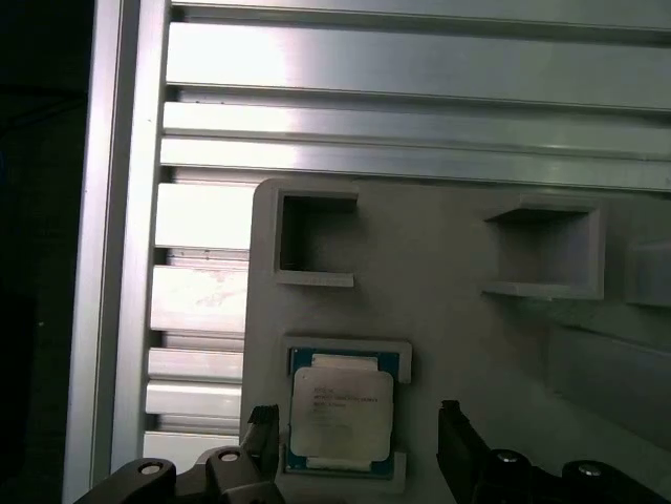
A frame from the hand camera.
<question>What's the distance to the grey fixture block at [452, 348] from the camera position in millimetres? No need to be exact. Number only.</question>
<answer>192</answer>
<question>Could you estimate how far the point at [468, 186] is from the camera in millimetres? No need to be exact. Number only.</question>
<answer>202</answer>
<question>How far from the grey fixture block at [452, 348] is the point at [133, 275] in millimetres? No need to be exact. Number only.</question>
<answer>155</answer>
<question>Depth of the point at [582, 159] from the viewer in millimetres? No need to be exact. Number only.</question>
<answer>201</answer>
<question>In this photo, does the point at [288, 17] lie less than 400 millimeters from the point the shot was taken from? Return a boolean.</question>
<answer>true</answer>
